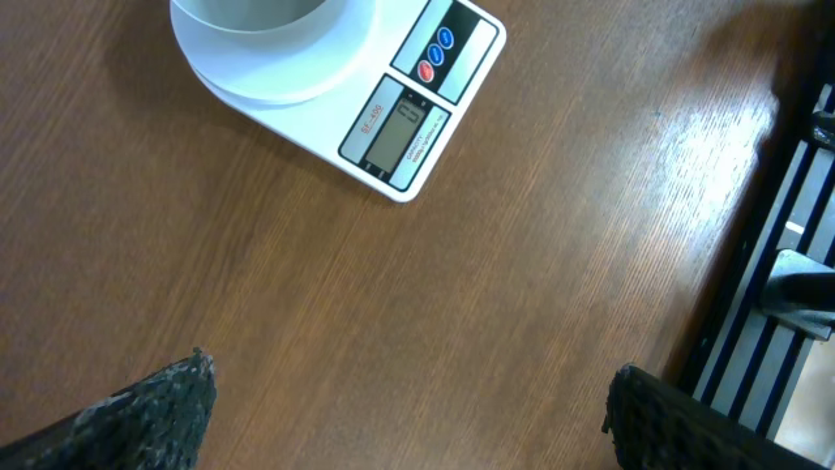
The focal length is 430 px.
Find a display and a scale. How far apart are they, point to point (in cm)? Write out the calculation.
Display: at (407, 116), depth ~ 29.9 cm
Scale: at (358, 78), depth ~ 29.7 cm
Difference across the image ~ 4.3 cm
Depth difference = 29.9 - 29.7 = 0.2 cm
Total distance = sqrt(difference across the image**2 + depth difference**2) = sqrt(4.3**2 + 0.2**2) = 4.3 cm
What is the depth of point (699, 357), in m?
0.292
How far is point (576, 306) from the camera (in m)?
0.305
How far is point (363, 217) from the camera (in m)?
0.311
